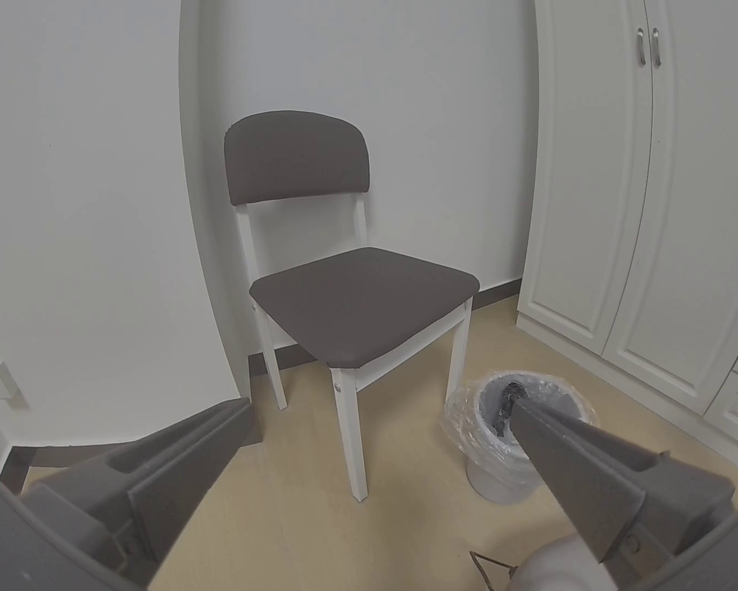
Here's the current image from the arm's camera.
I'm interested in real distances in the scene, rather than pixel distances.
Prompt: What is the Euclidean distance between the spot at pixel (259,453) and the spot at pixel (333,201)?
Response: roughly 0.745m

Prompt: What's the distance between the spot at pixel (158,159) and the spot at pixel (530,23)?
Response: That's roughly 1.525m.

Prompt: Let me know the depth of the spot at pixel (333,201).
Response: Its depth is about 0.833m.

Prompt: Report the depth value at the spot at pixel (158,159).
Response: Maybe 0.390m.

